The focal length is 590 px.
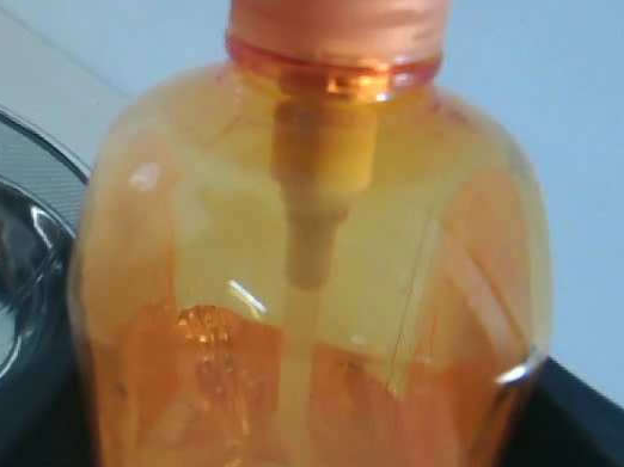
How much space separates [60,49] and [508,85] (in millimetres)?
404

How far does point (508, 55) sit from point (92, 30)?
1.186 ft

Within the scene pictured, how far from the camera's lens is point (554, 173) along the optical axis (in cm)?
44.7

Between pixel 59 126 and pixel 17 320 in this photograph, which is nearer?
pixel 17 320

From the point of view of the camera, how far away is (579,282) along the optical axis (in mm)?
474

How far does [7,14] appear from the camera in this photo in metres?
0.55

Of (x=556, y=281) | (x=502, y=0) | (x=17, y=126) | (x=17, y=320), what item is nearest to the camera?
(x=17, y=320)

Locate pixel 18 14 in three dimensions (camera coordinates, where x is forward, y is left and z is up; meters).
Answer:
(0.547, 0.279, 0.208)

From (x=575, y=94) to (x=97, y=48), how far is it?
1.336 ft

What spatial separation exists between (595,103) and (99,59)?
419mm

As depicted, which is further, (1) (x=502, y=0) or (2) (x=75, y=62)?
(2) (x=75, y=62)

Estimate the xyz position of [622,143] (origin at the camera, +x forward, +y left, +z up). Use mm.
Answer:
(424, -220, 64)

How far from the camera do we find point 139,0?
0.50 m

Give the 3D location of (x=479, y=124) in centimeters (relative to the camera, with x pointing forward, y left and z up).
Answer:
(44.1, -12.6, 8.2)

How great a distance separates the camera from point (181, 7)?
490 mm

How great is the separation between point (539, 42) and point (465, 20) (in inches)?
2.11

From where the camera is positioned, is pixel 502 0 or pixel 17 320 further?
pixel 502 0

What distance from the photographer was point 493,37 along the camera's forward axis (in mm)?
422

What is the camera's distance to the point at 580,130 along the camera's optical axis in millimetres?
429

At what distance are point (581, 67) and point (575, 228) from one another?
12.2 cm

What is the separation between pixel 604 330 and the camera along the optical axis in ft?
1.58

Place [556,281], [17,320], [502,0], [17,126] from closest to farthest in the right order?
[17,320] < [17,126] < [502,0] < [556,281]

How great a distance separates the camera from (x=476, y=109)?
0.44 m
